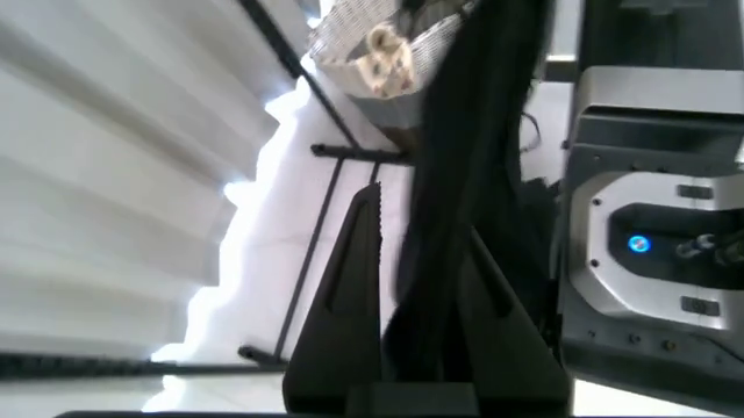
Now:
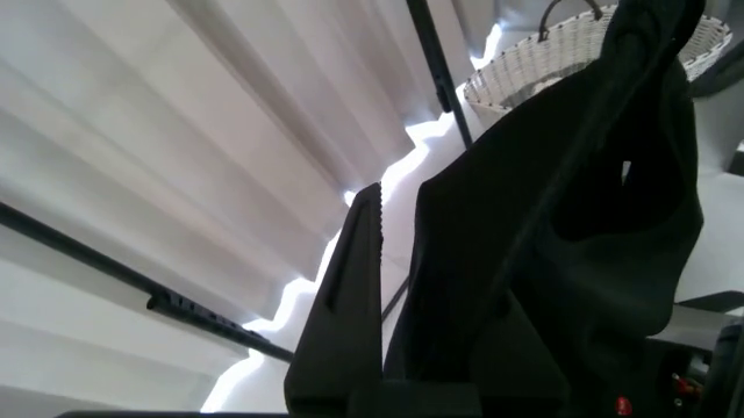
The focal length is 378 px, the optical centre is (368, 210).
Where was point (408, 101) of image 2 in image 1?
[258, 78]
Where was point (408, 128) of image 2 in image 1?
[267, 105]
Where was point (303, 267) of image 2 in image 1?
[202, 277]
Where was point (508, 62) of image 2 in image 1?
[341, 15]
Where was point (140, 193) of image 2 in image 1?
out of view
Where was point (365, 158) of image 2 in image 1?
[235, 148]
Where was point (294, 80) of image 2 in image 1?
[120, 81]
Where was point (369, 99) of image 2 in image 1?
[215, 84]
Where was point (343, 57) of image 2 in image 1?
[170, 44]
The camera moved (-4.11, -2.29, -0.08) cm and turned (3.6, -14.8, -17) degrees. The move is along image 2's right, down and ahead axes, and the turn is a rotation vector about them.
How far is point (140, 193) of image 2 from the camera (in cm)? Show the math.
In image 1: out of view, so can't triangulate
Depth ≈ 89.1 cm
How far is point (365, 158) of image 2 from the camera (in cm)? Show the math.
In image 1: (235, 148)
Lens distortion: small
Corrected for the turn = (235, 148) rotated by (-3.6, 14.8, 17) degrees = (356, 154)
Disparity in x = 356 − 365 = -9 px, too small to triangulate
Depth ≈ 134.9 cm
